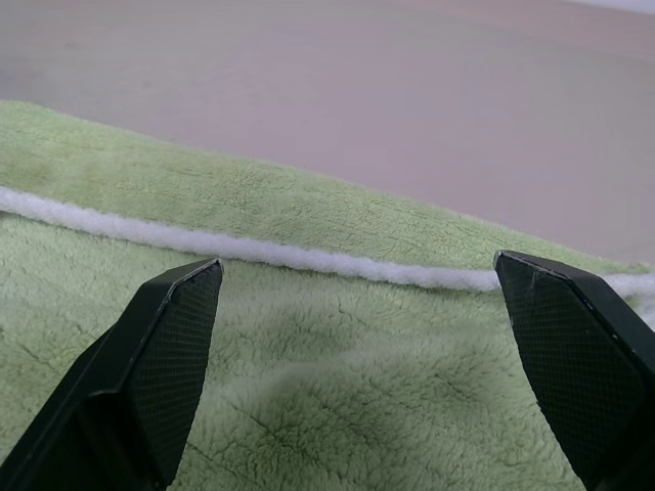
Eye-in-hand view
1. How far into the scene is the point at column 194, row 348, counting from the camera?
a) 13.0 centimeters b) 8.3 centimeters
b)
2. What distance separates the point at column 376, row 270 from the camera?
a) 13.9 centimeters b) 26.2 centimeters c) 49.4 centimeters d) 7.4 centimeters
a)
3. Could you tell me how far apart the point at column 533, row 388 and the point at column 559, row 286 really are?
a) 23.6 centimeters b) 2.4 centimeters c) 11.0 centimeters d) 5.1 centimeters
b)
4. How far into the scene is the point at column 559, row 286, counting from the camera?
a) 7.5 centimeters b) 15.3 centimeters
a)
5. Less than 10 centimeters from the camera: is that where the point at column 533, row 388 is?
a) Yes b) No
a)
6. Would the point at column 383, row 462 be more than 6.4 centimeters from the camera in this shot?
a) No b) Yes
b)
